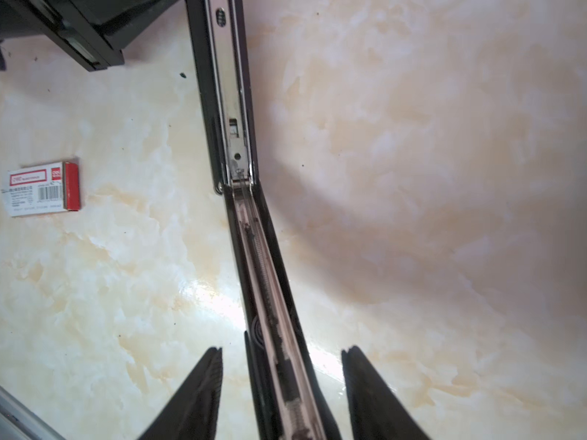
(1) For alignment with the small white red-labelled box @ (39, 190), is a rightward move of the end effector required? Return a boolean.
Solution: false
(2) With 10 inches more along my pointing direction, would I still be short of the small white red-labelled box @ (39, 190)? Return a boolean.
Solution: false
